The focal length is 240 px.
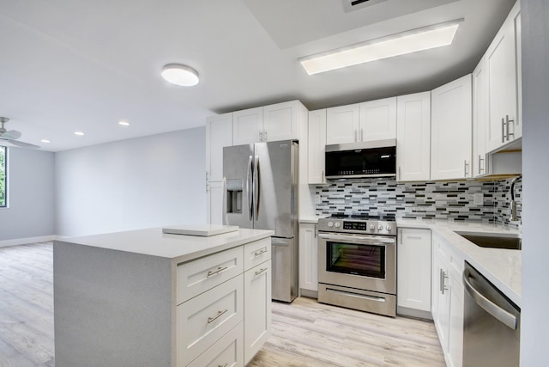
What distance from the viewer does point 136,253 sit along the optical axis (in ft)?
3.78

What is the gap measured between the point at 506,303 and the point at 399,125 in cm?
220

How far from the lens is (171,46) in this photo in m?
1.98

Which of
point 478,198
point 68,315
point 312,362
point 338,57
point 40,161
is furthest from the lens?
point 40,161

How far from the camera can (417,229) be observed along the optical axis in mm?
2422

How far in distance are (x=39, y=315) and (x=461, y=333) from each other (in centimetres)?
370

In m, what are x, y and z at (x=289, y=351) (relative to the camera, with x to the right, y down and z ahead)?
(0.12, 1.33, 1.95)

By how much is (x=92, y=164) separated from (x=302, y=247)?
230 inches

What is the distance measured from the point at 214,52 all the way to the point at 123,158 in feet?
14.6

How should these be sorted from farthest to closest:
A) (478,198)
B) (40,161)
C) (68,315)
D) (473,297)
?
(40,161) > (478,198) > (68,315) > (473,297)

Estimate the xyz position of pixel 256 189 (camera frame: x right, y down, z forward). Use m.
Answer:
(-0.21, 0.07, 2.95)

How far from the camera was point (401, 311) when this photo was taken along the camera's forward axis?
8.26 ft

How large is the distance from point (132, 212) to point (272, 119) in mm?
4040

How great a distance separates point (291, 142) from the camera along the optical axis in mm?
2832

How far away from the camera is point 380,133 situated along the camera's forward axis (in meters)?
2.78

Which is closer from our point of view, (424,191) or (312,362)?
(312,362)

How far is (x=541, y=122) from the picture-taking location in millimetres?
490

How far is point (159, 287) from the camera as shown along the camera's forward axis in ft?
3.59

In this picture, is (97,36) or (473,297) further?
(97,36)

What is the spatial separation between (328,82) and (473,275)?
7.01ft

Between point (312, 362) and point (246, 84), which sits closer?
point (312, 362)

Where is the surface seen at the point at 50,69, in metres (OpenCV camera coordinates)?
(-2.16, -1.10, 2.36)

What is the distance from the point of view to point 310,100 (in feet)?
10.2
